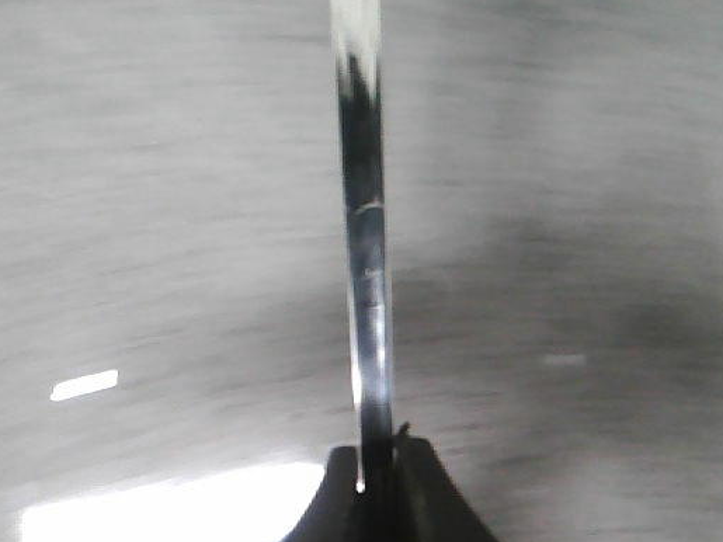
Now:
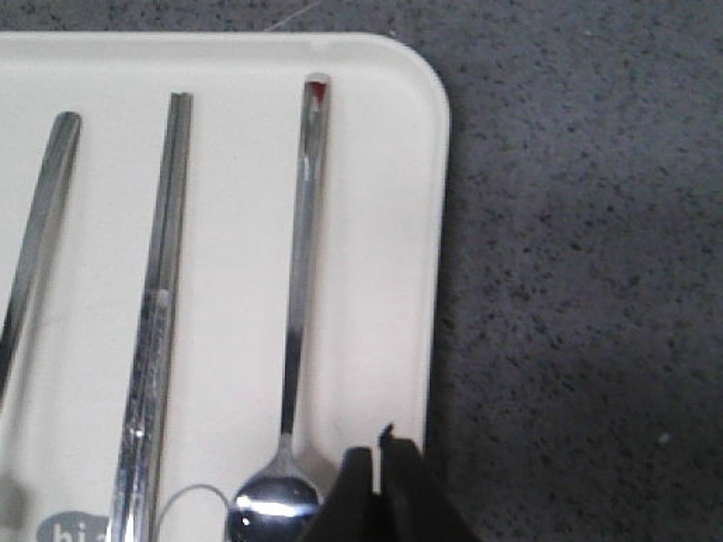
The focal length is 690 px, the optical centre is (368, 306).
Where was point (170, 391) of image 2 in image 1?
out of view
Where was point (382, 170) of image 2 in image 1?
out of view
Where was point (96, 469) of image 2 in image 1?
out of view
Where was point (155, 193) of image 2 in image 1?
out of view
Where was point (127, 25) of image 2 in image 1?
out of view
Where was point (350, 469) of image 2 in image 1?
on the gripper
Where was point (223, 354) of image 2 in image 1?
out of view
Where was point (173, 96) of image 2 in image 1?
out of view
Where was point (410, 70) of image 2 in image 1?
out of view
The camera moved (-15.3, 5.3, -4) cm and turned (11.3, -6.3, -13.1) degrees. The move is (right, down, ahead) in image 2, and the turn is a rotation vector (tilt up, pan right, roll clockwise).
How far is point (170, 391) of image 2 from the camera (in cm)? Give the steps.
Match in image 1: out of view, so can't triangulate
Depth by eye: about 24.1 cm
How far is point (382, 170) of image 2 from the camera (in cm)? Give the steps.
Match in image 1: out of view, so can't triangulate
Depth by eye: about 24.5 cm
